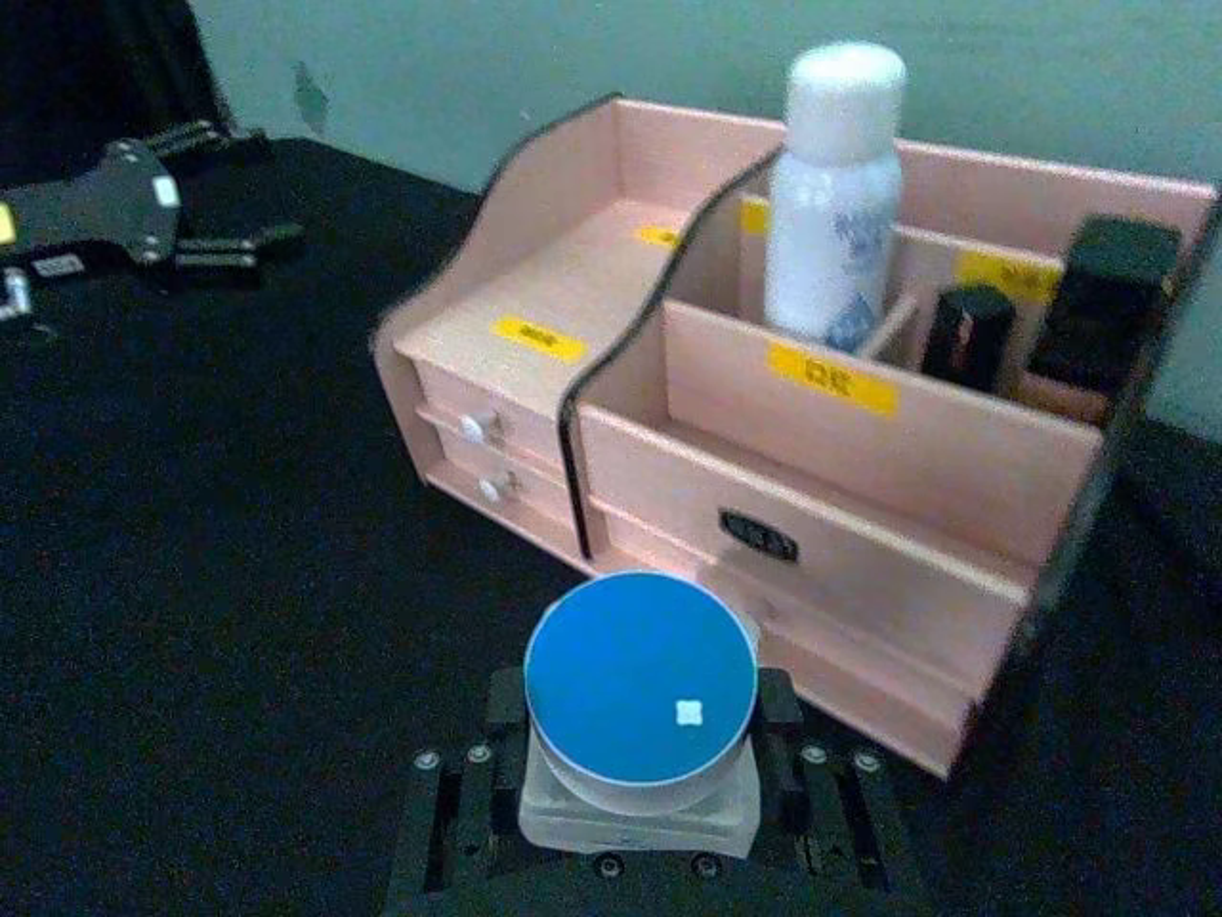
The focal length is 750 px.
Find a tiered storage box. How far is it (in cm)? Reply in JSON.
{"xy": [841, 459], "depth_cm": 28.8}
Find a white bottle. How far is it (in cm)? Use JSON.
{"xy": [835, 190], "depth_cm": 24.2}
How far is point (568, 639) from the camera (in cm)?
14.8
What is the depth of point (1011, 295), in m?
0.27
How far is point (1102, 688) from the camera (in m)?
0.27
